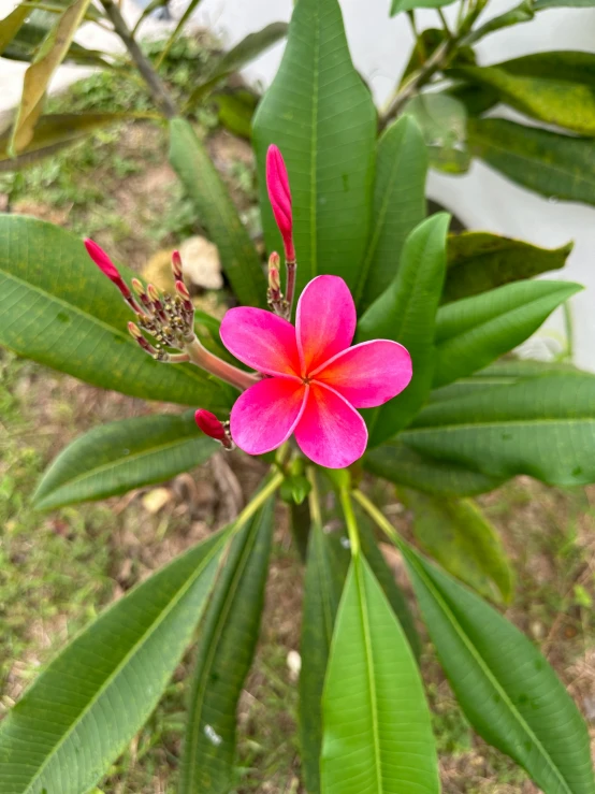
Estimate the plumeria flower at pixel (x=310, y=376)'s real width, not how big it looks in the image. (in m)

0.07 m

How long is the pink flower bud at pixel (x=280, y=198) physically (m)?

0.04 m

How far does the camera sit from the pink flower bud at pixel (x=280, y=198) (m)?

0.32 m

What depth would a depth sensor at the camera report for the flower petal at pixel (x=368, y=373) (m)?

0.31 m

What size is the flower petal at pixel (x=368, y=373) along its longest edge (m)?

0.04 m

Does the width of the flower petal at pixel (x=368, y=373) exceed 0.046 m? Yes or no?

no

